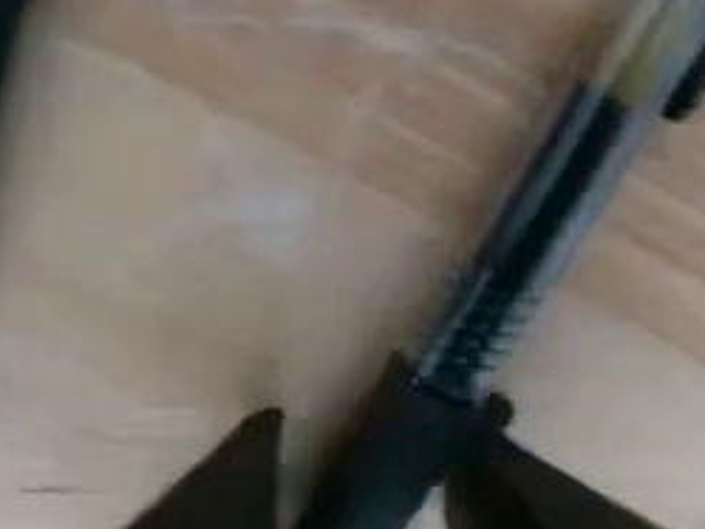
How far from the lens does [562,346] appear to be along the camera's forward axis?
0.091 meters

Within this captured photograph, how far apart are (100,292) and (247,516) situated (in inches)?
1.07

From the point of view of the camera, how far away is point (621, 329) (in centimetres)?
9.0

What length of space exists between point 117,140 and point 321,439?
0.126ft

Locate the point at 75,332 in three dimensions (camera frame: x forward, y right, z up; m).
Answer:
(0.090, -0.028, -0.007)

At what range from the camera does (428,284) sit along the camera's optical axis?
9.3 cm

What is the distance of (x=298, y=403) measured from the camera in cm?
9.6

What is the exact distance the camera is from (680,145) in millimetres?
85

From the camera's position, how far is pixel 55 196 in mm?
86

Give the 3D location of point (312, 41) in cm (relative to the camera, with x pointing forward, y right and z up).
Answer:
(8.3, -0.4, 2.0)

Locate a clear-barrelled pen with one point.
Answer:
[604,100]

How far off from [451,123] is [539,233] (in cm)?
1.3

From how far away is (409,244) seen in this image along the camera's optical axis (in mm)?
91

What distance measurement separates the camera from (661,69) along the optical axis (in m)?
0.079

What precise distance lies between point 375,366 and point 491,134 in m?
0.026
